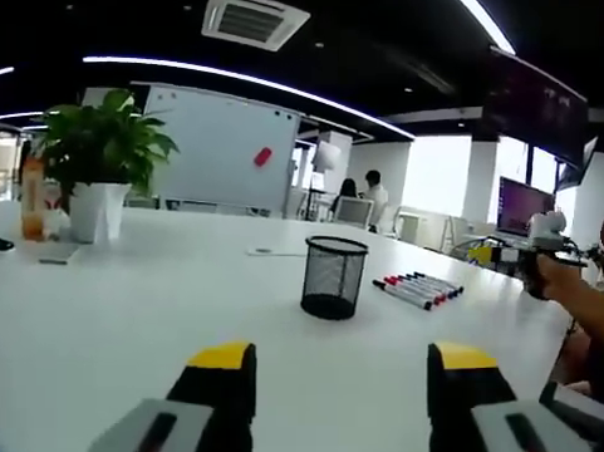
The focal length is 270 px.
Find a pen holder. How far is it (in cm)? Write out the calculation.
Pixel: (332, 278)
Edge pixels: (304, 274), (360, 281)
Span in pixels = √((360 - 304)² + (281 - 274)²) = 56 px
Real span ≈ 7.6 cm
Depth = focal length · real span / span in pixels = 270 · 7.6 / 56 = 36.6 cm
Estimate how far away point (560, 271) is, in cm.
32.0
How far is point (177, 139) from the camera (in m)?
1.132
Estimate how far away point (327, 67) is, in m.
3.381
